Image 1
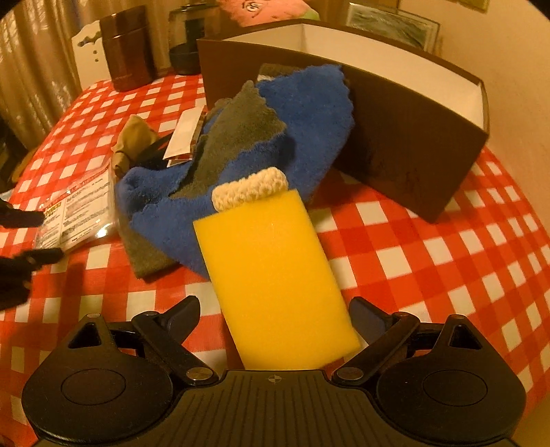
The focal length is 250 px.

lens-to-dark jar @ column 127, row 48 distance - 352 mm.
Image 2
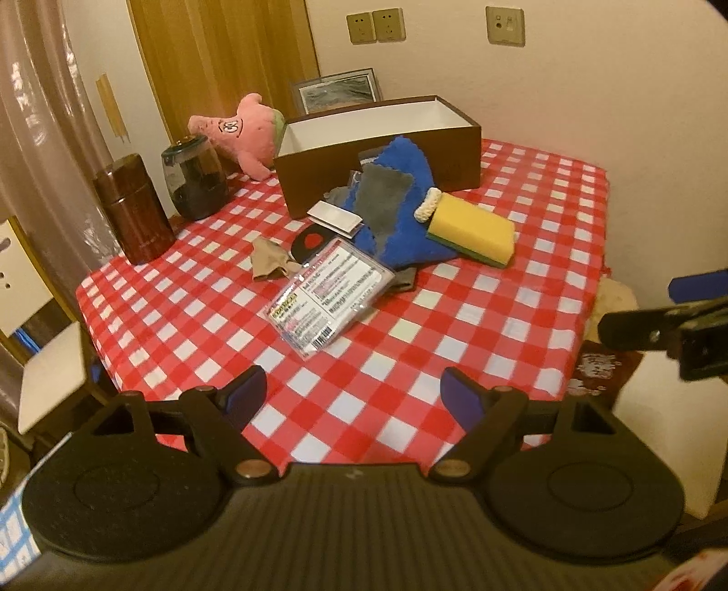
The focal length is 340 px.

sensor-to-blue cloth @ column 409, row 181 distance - 453 mm.
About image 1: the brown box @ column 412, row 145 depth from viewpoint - 188 mm.
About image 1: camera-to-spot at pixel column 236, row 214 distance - 153 mm.
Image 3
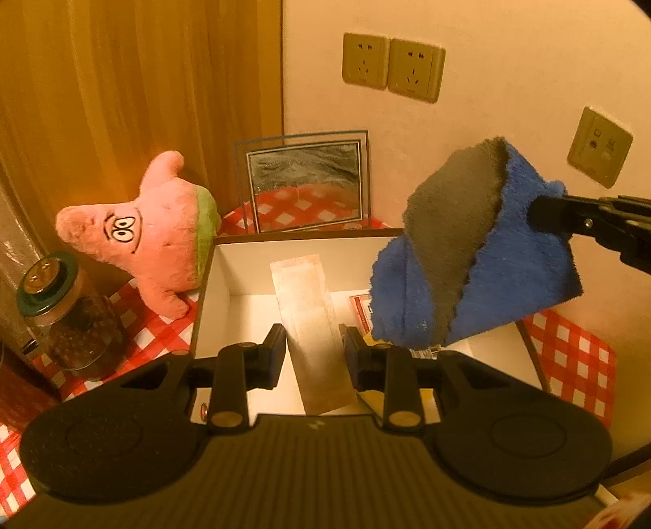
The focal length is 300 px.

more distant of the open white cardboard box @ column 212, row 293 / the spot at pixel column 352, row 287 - The spot at pixel column 352, row 287.
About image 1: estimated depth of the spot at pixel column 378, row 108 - 185 mm.
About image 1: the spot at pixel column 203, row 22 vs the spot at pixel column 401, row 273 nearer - The spot at pixel column 401, row 273.
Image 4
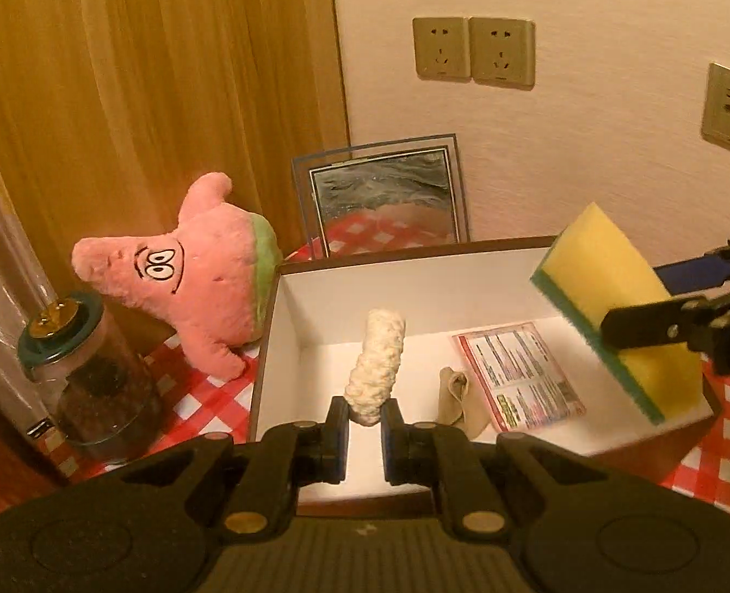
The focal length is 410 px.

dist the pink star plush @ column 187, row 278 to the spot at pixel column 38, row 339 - 166 mm.
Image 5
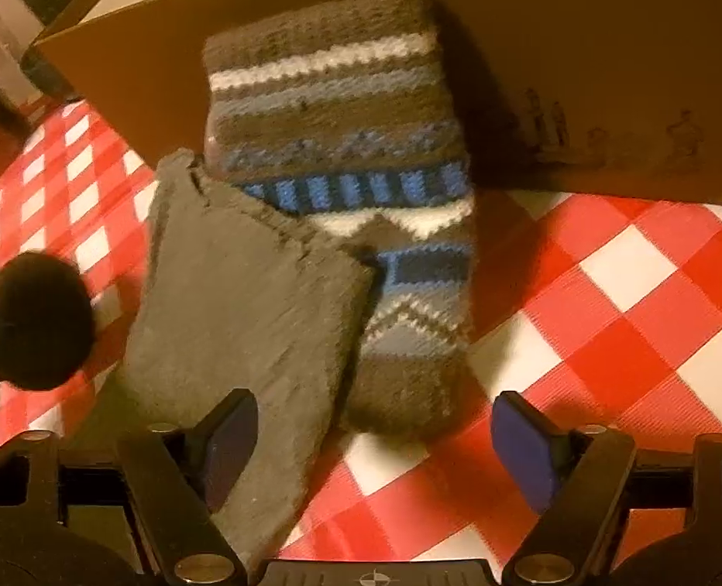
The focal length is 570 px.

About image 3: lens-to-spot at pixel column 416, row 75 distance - 370 mm.
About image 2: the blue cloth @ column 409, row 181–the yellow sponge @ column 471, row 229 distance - 116 mm.
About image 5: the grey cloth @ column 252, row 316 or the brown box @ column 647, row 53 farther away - The grey cloth.
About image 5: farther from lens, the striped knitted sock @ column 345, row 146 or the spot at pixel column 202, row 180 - The spot at pixel column 202, row 180.
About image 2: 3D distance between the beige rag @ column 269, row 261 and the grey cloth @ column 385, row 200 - 180 mm.
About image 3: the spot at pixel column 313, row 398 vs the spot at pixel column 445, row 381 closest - The spot at pixel column 445, row 381.
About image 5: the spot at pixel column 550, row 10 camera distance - 145 mm.
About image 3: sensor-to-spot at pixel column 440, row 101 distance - 378 mm.
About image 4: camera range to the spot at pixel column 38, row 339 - 271 mm.
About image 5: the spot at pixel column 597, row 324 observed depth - 188 mm.
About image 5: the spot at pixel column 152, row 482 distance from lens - 78 mm.
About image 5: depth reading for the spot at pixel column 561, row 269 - 205 mm.
